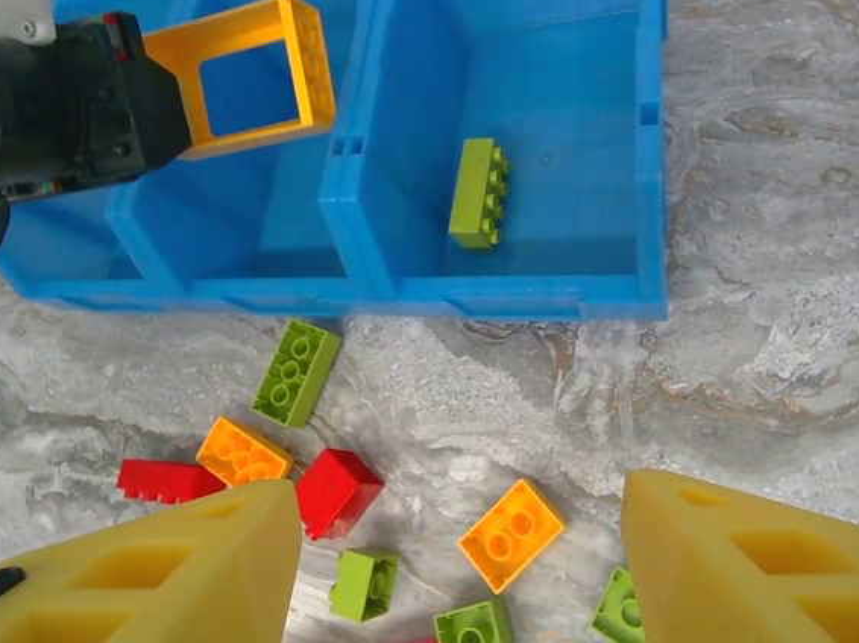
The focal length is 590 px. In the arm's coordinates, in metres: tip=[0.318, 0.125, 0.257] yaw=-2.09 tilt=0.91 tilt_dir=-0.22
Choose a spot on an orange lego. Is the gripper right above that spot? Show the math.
Orange lego: at (522, 522)
Where the gripper would land: (629, 523)
Offset right in the image ≈ -0.050 m
Offset up in the image ≈ 0.001 m
Image right, in the arm's axes = (cos(yaw), sin(yaw)) = (cos(-2.09), sin(-2.09)) = (-0.496, -0.868)
Image up, in the arm's axes = (-sin(yaw), cos(yaw)) = (0.868, -0.496)
Move = offset right × image right + offset up × image up = -0.050 × (-0.496, -0.868) + 0.001 × (0.868, -0.496) = (0.026, 0.043) m
Goal = tip + move = (0.318, 0.125) + (0.026, 0.043) = (0.344, 0.168) m
Distance to move = √(0.026² + 0.043²) = 0.050 m
Lined up (within 0.02 m)? 0.050 ≥ 0.02, so no
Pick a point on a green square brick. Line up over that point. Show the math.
Green square brick: at (361, 593)
Where the gripper would land: (629, 523)
Offset right in the image ≈ -0.135 m
Offset up in the image ≈ -0.031 m
Image right, in the arm's axes = (cos(yaw), sin(yaw)) = (cos(-2.09), sin(-2.09)) = (-0.496, -0.868)
Image up, in the arm's axes = (-sin(yaw), cos(yaw)) = (0.868, -0.496)
Move = offset right × image right + offset up × image up = -0.135 × (-0.496, -0.868) + (-0.031) × (0.868, -0.496) = (0.040, 0.133) m
Goal = tip + move = (0.318, 0.125) + (0.040, 0.133) = (0.358, 0.258) m
Distance to move = √(0.040² + 0.133²) = 0.139 m
Already lined up (within 0.02 m)? 0.139 ≥ 0.02, so no
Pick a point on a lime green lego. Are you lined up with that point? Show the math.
Lime green lego: at (483, 188)
Where the gripper would land: (629, 523)
Offset right in the image ≈ -0.056 m
Offset up in the image ≈ 0.187 m
Image right, in the arm's axes = (cos(yaw), sin(yaw)) = (cos(-2.09), sin(-2.09)) = (-0.496, -0.868)
Image up, in the arm's axes = (-sin(yaw), cos(yaw)) = (0.868, -0.496)
Move = offset right × image right + offset up × image up = -0.056 × (-0.496, -0.868) + 0.187 × (0.868, -0.496) = (0.190, -0.044) m
Goal = tip + move = (0.318, 0.125) + (0.190, -0.044) = (0.508, 0.081) m
Distance to move = √(0.190² + (-0.044)²) = 0.195 m
Lined up (within 0.02 m)? 0.195 ≥ 0.02, so no
